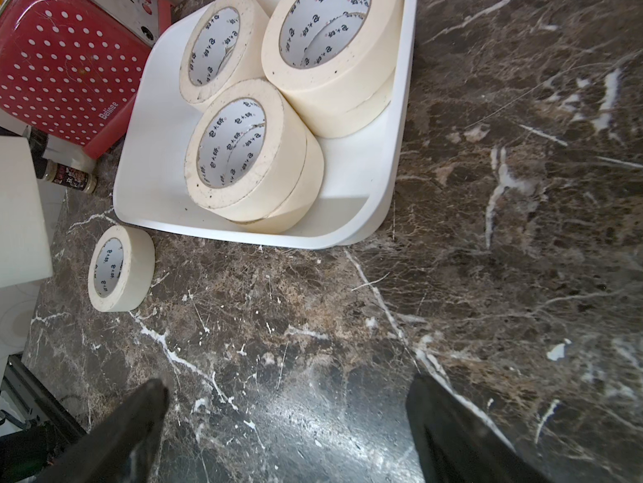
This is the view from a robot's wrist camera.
Is the art tape roll near (124, 254) leftward or rightward of the gripper?
Easy: left.
Is the shallow white plastic box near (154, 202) leftward or rightward of the gripper?
Easy: left.
The art tape roll near (124, 254) is how far from the camera?
Somewhere near 38.4 cm.
How far must I push the gripper forward so the fingertips line up with the shallow white plastic box?
Around 29.9 cm to go.
